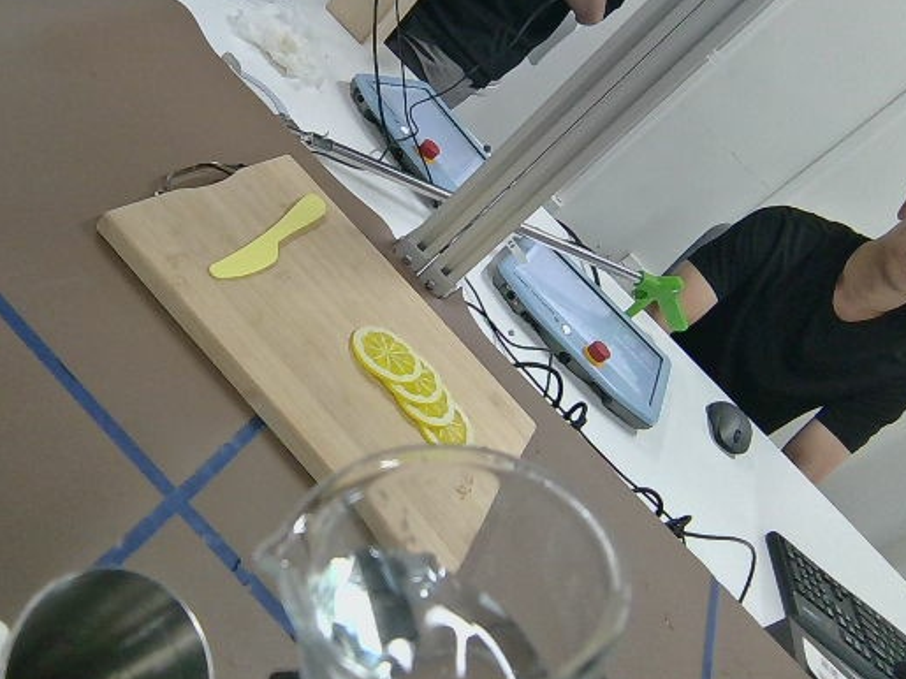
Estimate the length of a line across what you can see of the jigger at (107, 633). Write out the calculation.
Physical span ≈ 4.3 cm
Opposite edges: (13, 633), (203, 633)
Span in the image = 203 - 13 = 190 px
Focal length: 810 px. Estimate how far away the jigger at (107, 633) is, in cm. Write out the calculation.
Depth = focal length × physical span / span in the image = 810 × 4.3 / 190 = 18.3 cm
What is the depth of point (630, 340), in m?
1.209
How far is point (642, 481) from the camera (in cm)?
102.4
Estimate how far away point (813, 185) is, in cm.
234.6
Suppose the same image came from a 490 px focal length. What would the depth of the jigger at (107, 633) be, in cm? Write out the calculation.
Depth = focal length × physical span / span in the image = 490 × 4.3 / 190 = 11.1 cm
